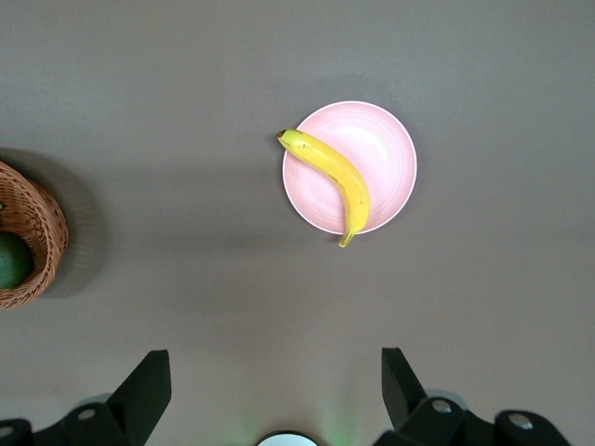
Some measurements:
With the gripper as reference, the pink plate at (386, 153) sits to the right.
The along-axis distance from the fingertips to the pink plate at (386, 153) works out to 39.0 centimeters.
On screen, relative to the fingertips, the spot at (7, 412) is lower.
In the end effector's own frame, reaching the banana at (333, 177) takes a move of 6.2 centimeters right, 8.5 centimeters up and 36.5 centimeters forward.
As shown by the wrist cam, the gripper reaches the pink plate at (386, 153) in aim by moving up.
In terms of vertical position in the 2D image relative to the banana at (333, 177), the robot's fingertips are further down.
